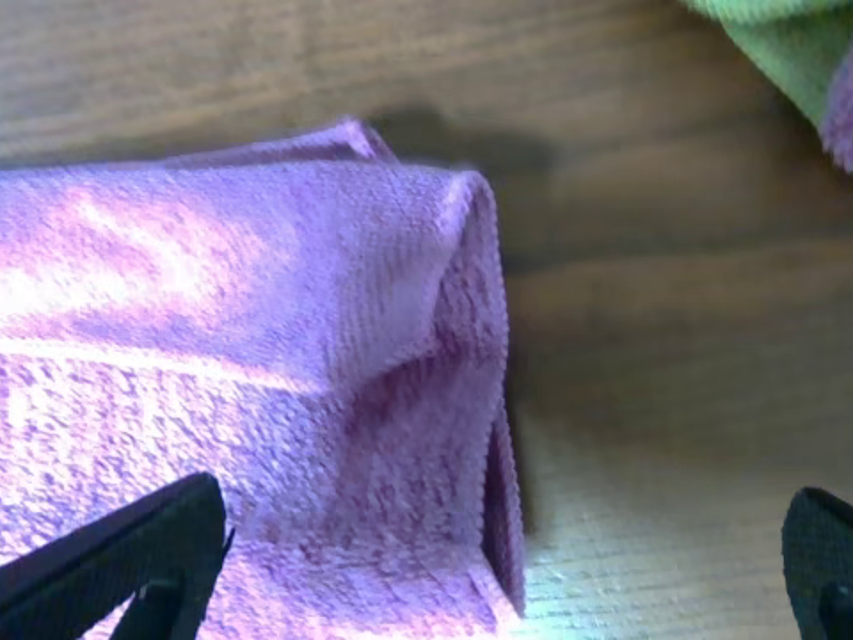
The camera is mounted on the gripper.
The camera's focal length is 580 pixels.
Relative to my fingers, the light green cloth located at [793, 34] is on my right.
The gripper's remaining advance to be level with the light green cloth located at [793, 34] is 7.8 cm.
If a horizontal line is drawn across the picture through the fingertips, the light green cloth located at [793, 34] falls above it.
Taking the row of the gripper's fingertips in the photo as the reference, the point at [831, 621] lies below it.
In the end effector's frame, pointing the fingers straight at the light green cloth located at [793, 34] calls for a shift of 6.8 cm right and 7.6 cm up.
